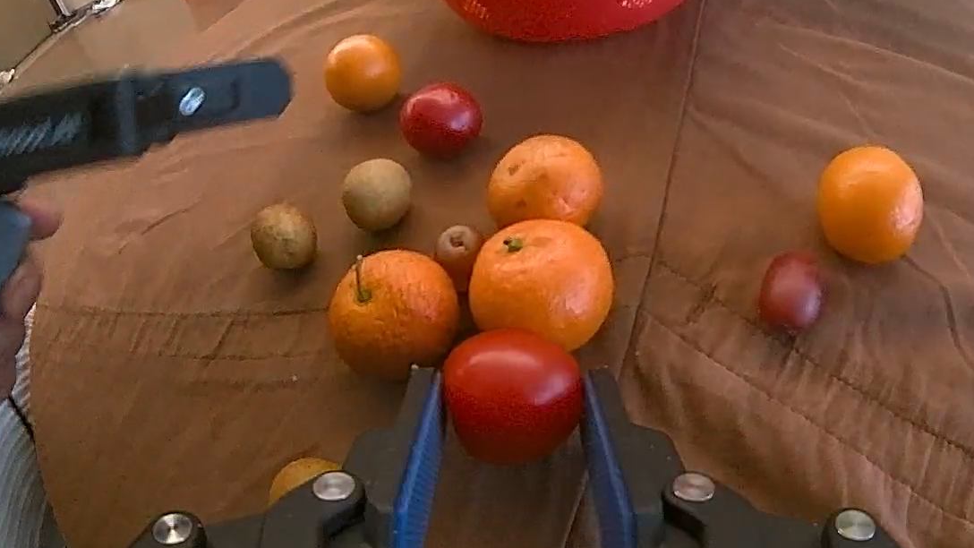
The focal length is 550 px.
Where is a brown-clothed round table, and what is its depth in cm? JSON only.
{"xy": [912, 126], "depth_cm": 18.1}
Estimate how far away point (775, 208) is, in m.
0.169
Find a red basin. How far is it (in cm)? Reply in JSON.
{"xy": [563, 1], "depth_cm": 22.2}
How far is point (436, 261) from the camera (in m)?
0.155
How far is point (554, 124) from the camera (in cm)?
21.9
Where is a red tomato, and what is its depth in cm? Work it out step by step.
Location: (509, 404)
Opposite edges: (504, 328), (523, 462)
Size in the image = √((523 − 504)² + (462 − 328)²) = 135 px
True size ≈ 2.9 cm
Distance from the camera = focal length × true size / size in the image = 550 × 2.9 / 135 = 11.8 cm
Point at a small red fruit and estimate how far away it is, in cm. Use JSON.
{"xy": [791, 292], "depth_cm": 13.3}
